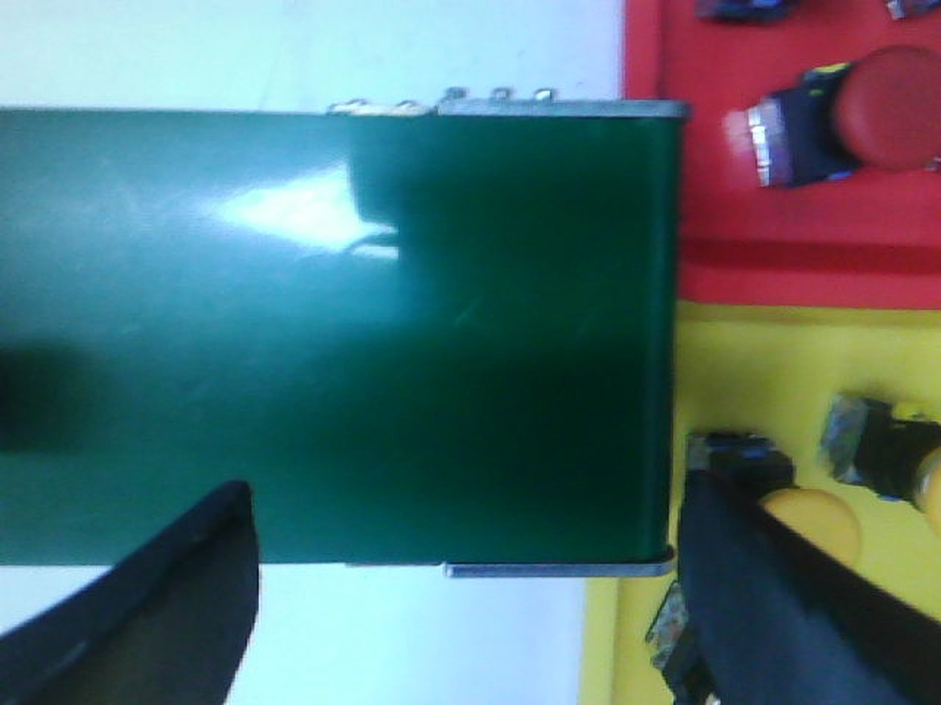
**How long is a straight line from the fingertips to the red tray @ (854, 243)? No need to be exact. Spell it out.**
Twenty-five centimetres.

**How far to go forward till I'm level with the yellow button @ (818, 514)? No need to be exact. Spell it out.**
Eleven centimetres.

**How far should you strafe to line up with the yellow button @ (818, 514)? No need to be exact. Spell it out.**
Right: eleven centimetres.

